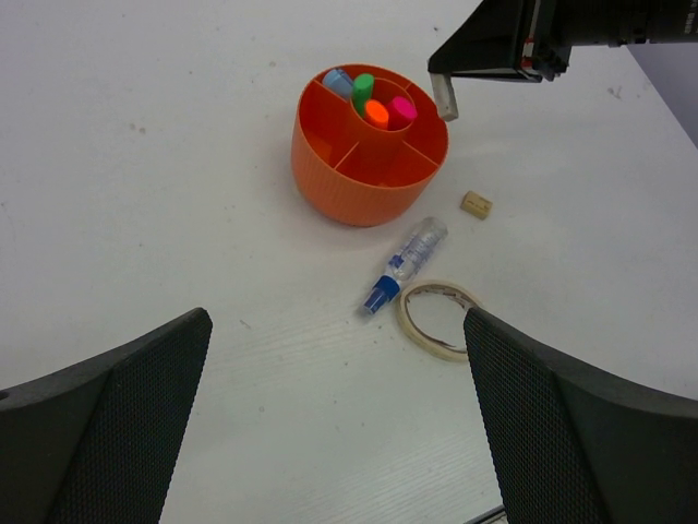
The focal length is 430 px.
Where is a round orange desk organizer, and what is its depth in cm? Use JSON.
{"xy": [360, 171], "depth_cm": 41.7}
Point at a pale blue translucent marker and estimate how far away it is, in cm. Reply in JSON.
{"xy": [335, 81], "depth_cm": 40.2}
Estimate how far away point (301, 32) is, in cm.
55.7
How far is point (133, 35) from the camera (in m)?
0.489
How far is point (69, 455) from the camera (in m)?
0.076
